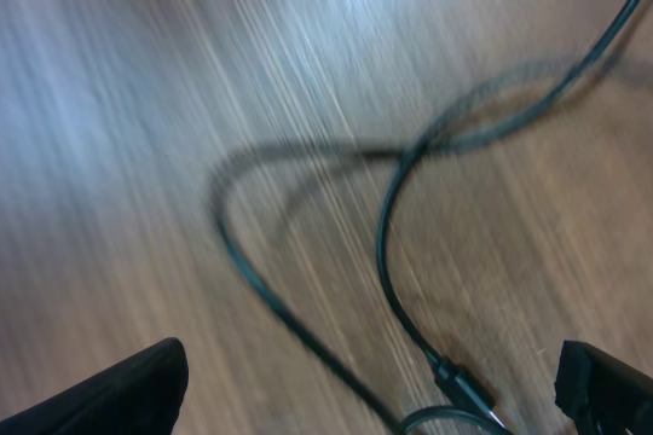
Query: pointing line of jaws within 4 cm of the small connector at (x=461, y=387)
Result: No
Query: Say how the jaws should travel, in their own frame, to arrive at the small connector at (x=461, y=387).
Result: 3.1 cm to the right; 4.8 cm down; 3.5 cm forward
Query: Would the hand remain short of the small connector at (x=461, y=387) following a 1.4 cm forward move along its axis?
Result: Yes
